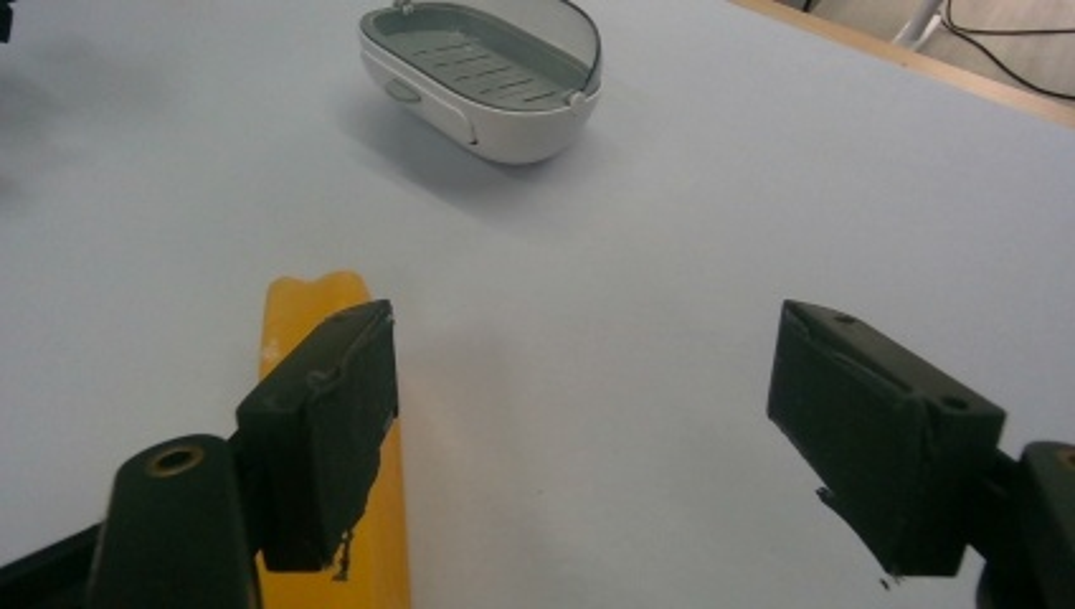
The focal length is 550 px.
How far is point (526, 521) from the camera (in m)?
0.196
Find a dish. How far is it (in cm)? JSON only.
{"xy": [490, 77], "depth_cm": 27.7}
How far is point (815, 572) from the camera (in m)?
0.187
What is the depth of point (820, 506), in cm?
19.9
